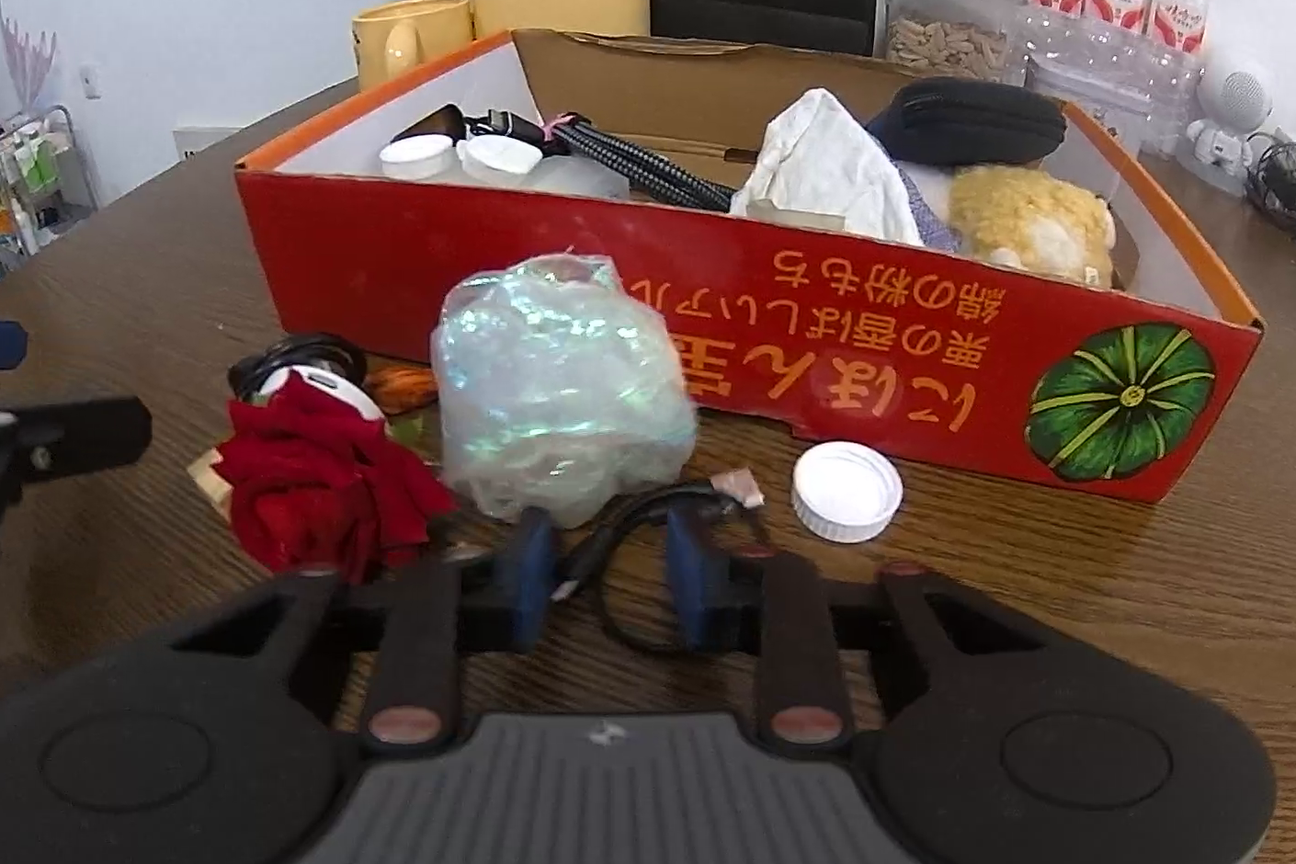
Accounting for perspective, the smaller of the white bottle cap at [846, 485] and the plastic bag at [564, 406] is the white bottle cap.
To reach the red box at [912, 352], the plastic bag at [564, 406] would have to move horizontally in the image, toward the right.
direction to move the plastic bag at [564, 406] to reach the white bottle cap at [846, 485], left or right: right
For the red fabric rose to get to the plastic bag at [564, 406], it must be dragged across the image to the right.
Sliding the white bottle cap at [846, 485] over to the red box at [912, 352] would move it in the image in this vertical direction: up.
